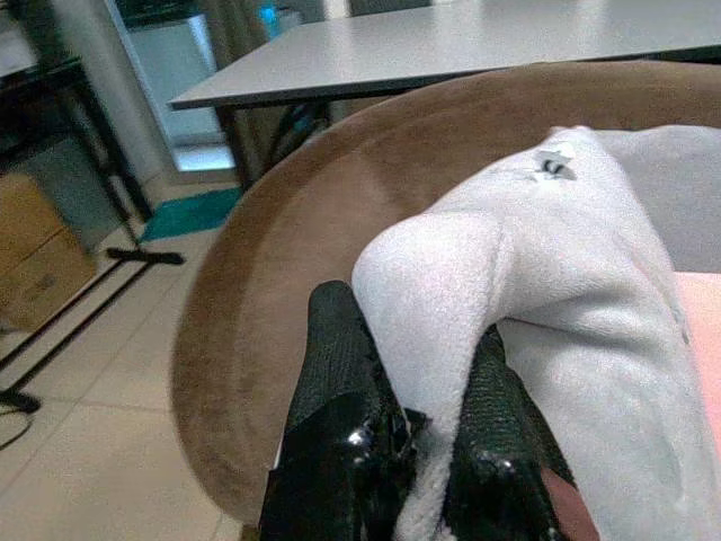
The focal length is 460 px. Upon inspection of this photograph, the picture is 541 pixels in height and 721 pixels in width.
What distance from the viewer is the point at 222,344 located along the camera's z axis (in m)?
0.436

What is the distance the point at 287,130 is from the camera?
941 mm

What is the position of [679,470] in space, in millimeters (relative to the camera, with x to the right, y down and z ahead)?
(62, 40, 91)

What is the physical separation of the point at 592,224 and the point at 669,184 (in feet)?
1.258

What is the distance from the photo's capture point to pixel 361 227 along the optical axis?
52.6cm

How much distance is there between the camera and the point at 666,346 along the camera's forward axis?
0.097m

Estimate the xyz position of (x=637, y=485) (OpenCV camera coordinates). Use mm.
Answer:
(53, 43, 89)

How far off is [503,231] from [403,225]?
0.017m

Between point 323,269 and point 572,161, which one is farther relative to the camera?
point 323,269

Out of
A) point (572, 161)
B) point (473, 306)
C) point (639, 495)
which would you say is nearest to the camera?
point (473, 306)

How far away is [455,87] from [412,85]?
0.365ft

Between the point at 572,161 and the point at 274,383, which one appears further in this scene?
the point at 274,383

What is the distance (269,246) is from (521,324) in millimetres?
404

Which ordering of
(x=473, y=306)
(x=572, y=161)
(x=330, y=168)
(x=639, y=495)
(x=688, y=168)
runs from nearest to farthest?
(x=473, y=306) < (x=639, y=495) < (x=572, y=161) < (x=688, y=168) < (x=330, y=168)

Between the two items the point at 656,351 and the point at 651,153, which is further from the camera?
the point at 651,153

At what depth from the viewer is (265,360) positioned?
0.442 metres

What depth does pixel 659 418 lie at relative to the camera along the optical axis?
0.093m

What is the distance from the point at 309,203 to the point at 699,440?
0.448 m

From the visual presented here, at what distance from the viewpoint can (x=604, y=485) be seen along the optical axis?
0.295ft

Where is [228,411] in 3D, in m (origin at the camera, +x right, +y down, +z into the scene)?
(-0.124, 0.135, 0.425)

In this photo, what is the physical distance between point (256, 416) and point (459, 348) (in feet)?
1.349

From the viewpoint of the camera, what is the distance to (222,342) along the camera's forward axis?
1.432 ft

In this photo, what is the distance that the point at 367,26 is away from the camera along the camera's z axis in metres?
1.059
